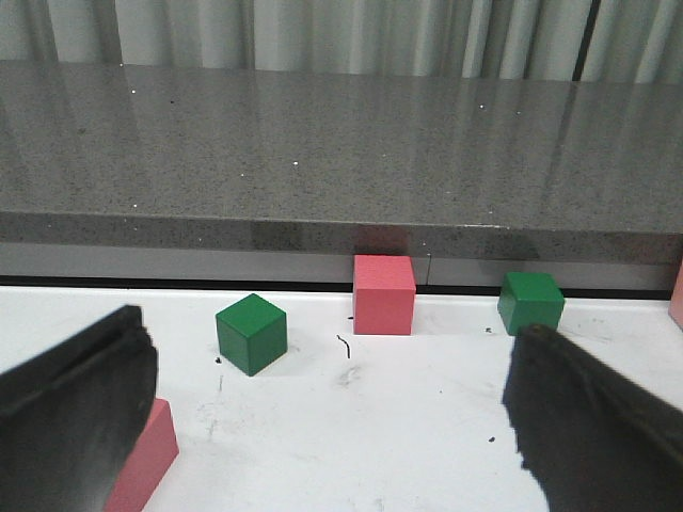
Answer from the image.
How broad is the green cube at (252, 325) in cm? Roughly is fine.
7 centimetres
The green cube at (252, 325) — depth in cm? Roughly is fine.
47 centimetres
